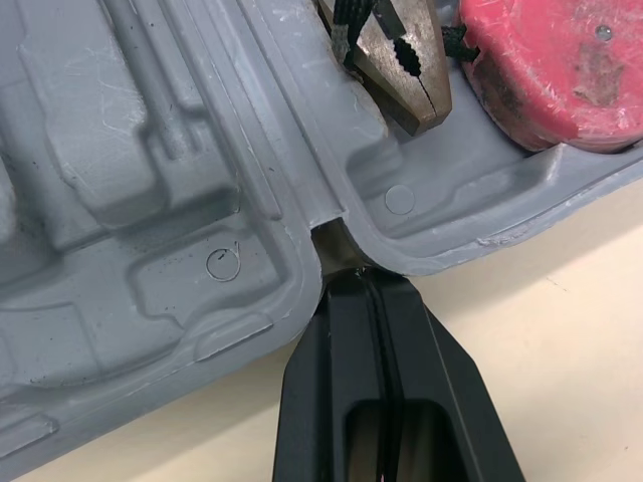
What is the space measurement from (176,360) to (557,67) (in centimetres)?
11.2

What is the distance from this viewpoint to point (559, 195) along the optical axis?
0.093m

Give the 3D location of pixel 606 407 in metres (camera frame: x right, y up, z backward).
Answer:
(0.075, -0.043, -0.103)

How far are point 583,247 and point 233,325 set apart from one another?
0.099 m

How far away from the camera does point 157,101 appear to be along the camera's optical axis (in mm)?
91

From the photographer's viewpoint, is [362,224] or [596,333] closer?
[362,224]

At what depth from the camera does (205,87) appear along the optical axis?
0.088 metres

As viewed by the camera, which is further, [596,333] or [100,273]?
[596,333]

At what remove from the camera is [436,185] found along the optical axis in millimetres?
102

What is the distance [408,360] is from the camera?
0.064 meters

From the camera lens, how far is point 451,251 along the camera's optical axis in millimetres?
85

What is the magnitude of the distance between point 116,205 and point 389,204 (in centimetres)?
6.3

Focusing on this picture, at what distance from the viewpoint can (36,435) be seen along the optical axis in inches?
2.82

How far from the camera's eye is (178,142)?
9.0cm

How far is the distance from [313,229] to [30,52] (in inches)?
2.92

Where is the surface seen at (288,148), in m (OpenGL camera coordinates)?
(-0.007, 0.021, -0.088)

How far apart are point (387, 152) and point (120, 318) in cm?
7.3

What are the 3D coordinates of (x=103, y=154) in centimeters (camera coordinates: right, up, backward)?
(-4.7, 1.9, -8.5)

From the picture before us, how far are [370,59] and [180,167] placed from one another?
5.0 cm

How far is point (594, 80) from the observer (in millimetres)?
98

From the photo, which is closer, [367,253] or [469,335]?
[367,253]
